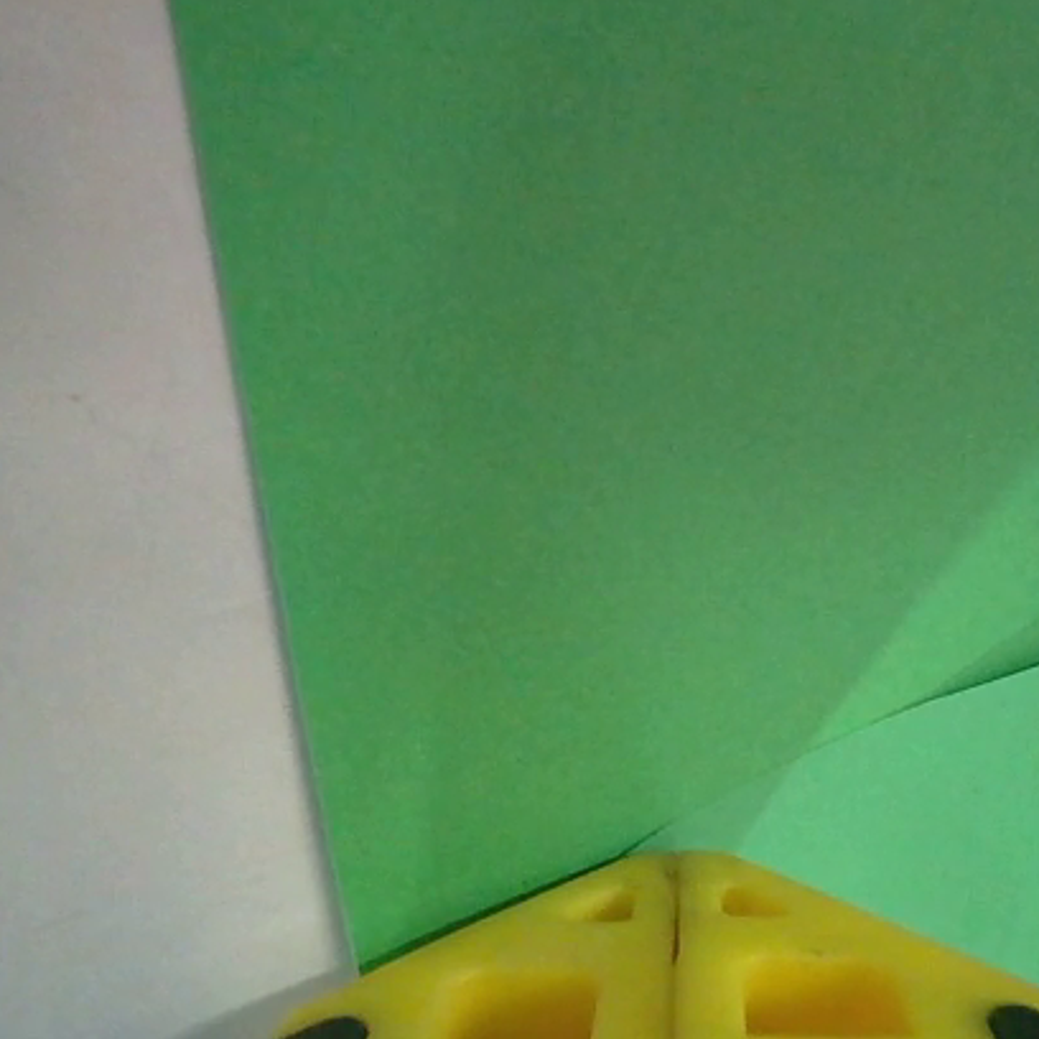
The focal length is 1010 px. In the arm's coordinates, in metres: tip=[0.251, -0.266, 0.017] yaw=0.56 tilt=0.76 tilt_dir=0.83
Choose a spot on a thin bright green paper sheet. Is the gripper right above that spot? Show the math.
Thin bright green paper sheet: at (668, 266)
Spot straight below the gripper: (664, 897)
Error right in the picture ≈ 0.000 m
Error up in the picture ≈ 0.059 m
Picture right, in the arm's axes = (cos(yaw), sin(yaw)) = (cos(0.56), sin(0.56)) = (0.847, 0.531)
Picture up, in the arm's axes = (-sin(yaw), cos(yaw)) = (-0.531, 0.847)
Move = error right · picture right + error up · picture up = 0.000 · (0.847, 0.531) + 0.059 · (-0.531, 0.847) = (-0.031, 0.050) m
New position = tip + move = (0.251, -0.266) + (-0.031, 0.050) = (0.220, -0.216) m
Distance to move = √((-0.031)² + 0.050²) = 0.059 m
Lined up (within 0.02 m)? 0.059 ≥ 0.02, so no
